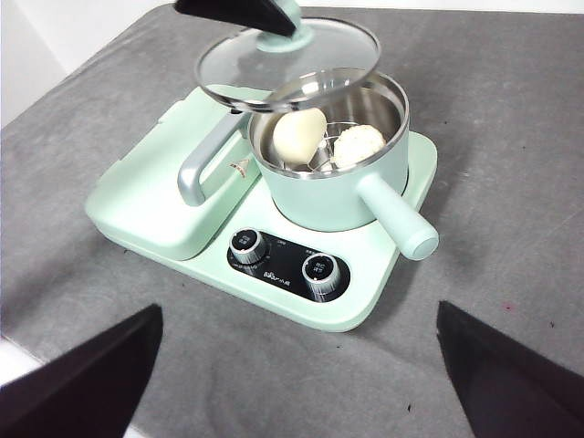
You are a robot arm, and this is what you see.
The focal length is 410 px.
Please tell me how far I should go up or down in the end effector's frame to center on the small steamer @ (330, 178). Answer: 25mm down.
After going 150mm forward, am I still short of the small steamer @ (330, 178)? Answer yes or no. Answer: yes
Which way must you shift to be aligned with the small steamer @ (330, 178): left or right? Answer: Right.
